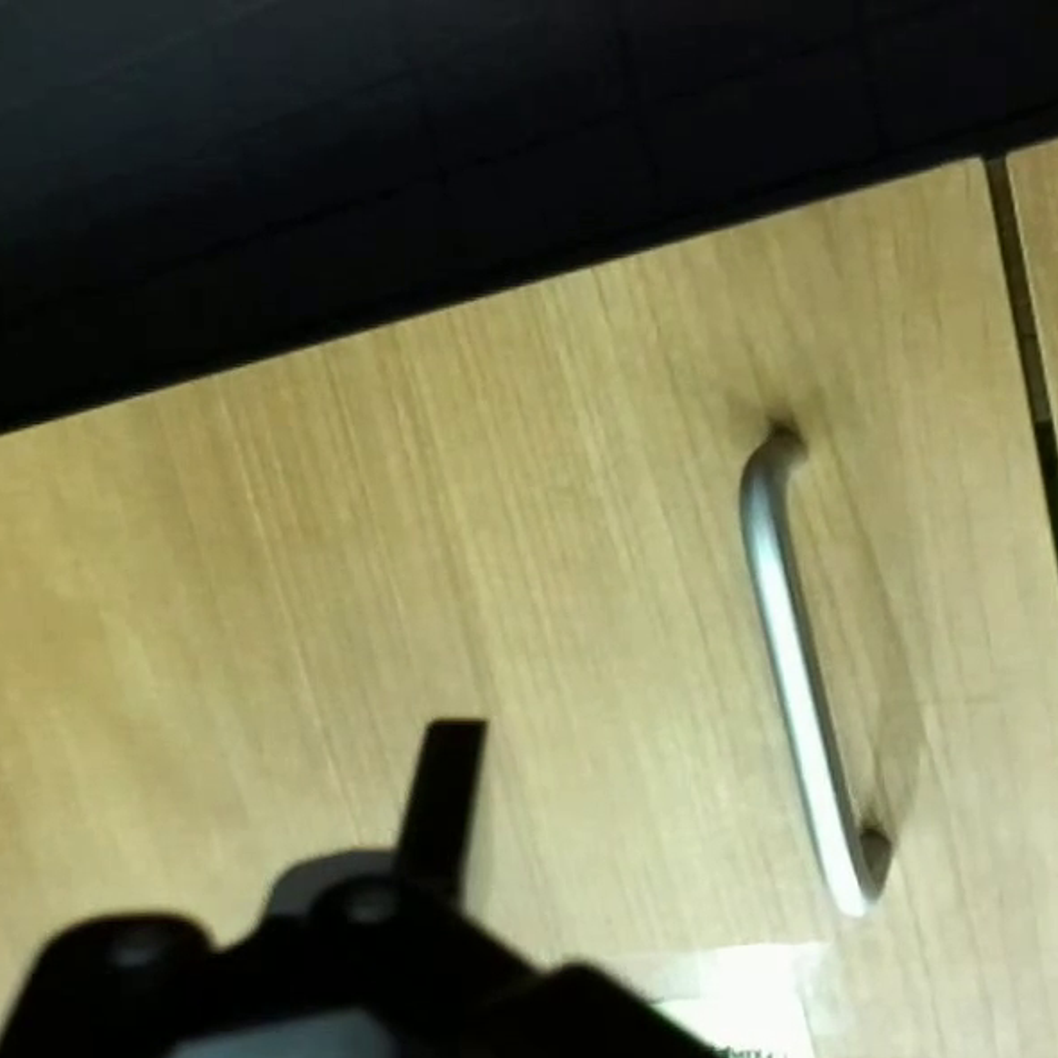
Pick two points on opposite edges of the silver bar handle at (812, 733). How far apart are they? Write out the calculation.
Physical span ≈ 10.2 cm
Endpoints: (763, 443), (844, 914)
Span in the image = √((844 − 763)² + (914 − 443)²) = 478 px
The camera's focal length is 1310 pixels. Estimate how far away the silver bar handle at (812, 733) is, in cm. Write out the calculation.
Depth = focal length × physical span / span in the image = 1310 × 10.2 / 478 = 28.0 cm
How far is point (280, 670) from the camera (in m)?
0.350
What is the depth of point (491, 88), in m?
0.618
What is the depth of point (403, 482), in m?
0.324
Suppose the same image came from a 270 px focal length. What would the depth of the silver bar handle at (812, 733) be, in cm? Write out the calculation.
Depth = focal length × physical span / span in the image = 270 × 10.2 / 478 = 5.8 cm
